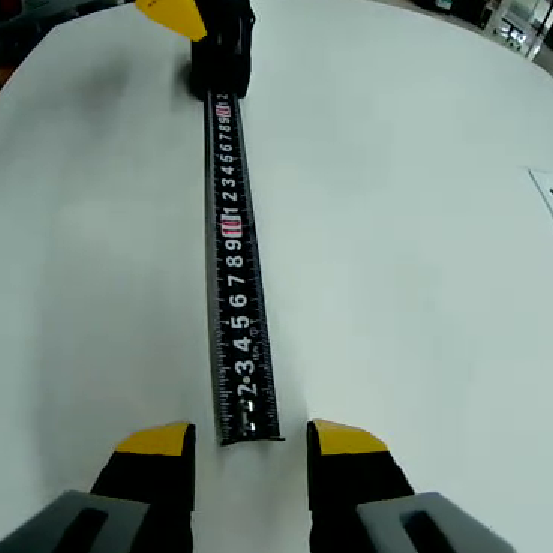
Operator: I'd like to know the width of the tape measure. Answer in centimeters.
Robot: I'd put it at 2.3 centimetres.
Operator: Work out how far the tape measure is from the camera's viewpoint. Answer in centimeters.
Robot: I'd say 12.2 centimetres.
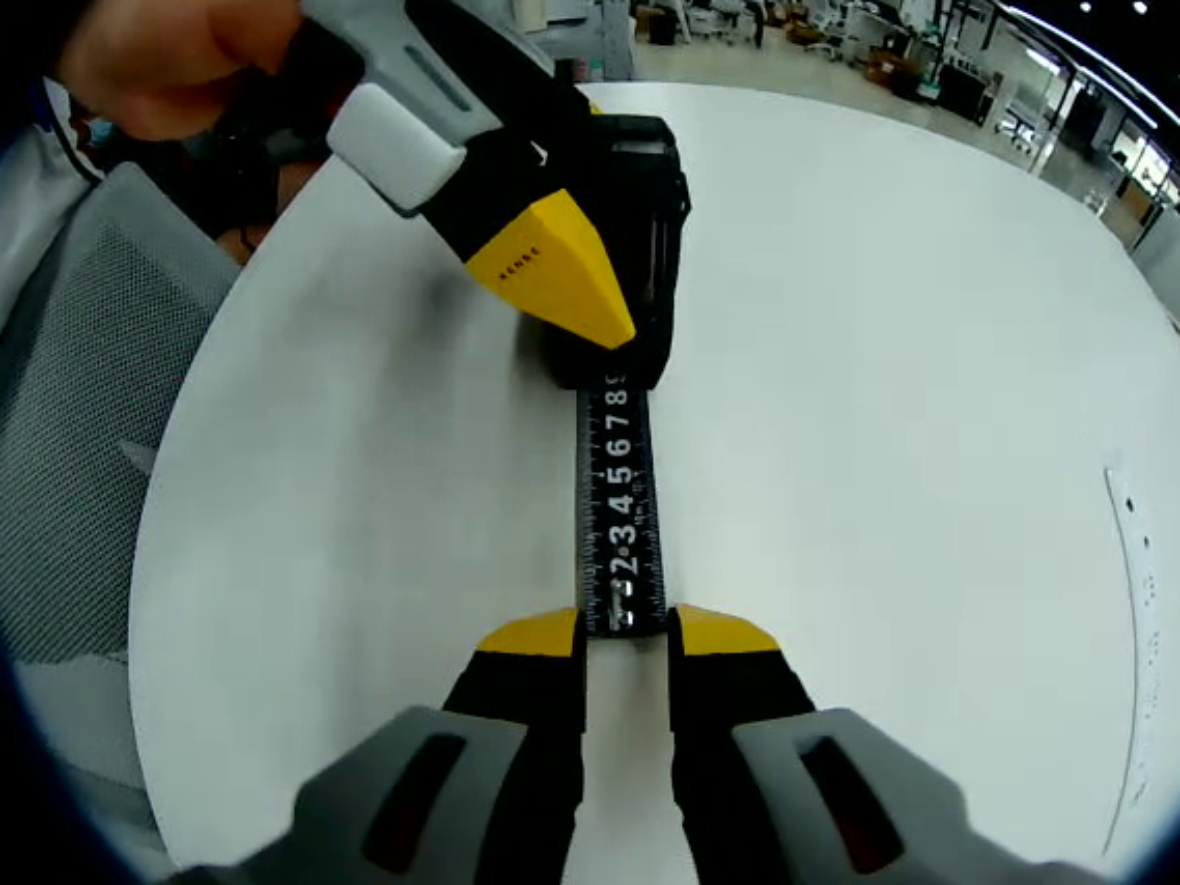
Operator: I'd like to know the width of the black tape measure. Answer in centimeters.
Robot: I'd put it at 2.4 centimetres.
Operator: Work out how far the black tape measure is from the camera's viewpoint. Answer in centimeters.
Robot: I'd say 11.2 centimetres.
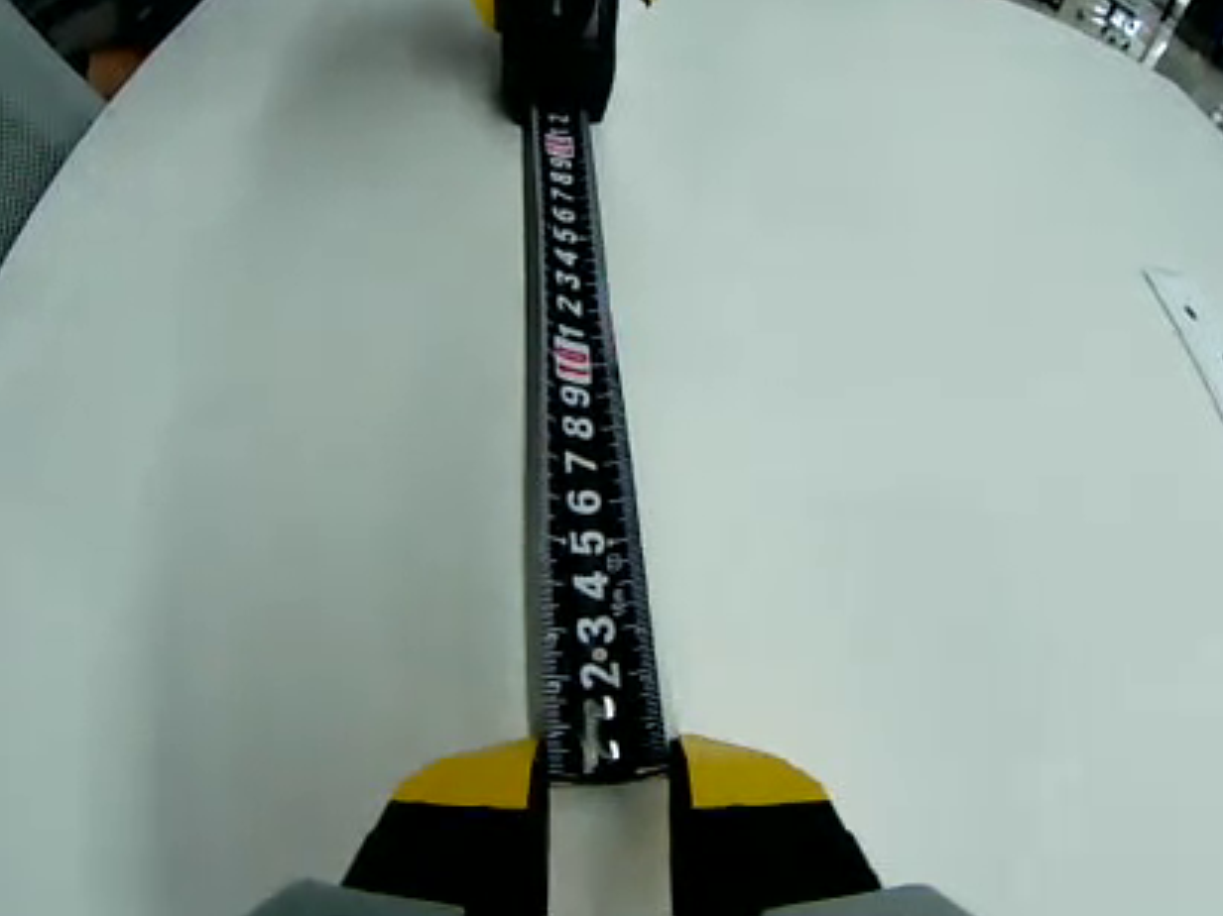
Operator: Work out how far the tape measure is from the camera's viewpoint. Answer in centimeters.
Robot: I'd say 11.6 centimetres.
